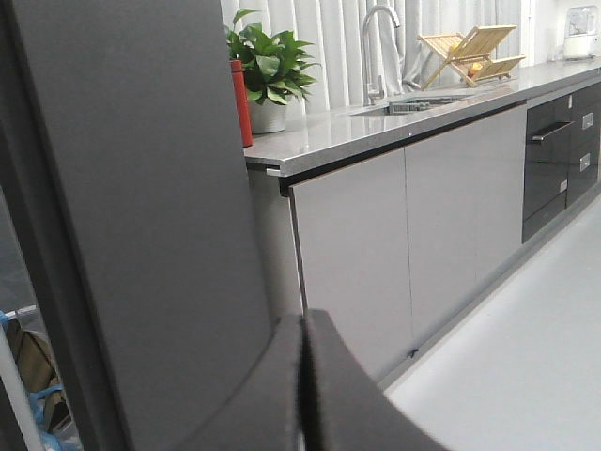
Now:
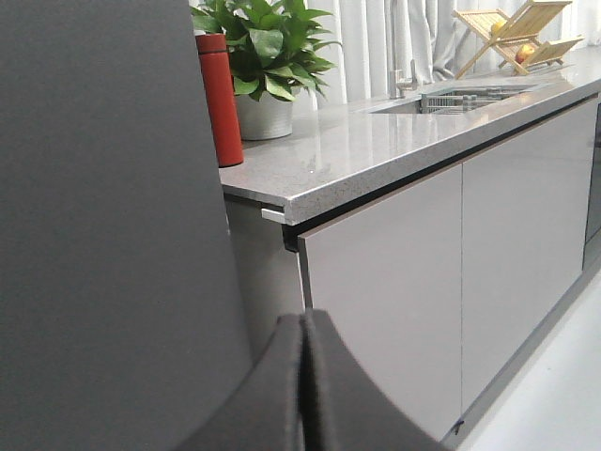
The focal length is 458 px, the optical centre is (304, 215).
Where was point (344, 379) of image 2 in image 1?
on the gripper
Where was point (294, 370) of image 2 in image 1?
on the gripper
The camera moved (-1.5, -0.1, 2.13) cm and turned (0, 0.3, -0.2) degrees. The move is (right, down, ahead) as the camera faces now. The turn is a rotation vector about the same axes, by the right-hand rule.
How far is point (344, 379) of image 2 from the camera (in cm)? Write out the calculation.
Same point in image 1: it moves with the camera, so can't triangulate
Depth ~ 8.1 cm
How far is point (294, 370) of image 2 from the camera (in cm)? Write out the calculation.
Same point in image 1: it moves with the camera, so can't triangulate
Depth ~ 8.4 cm
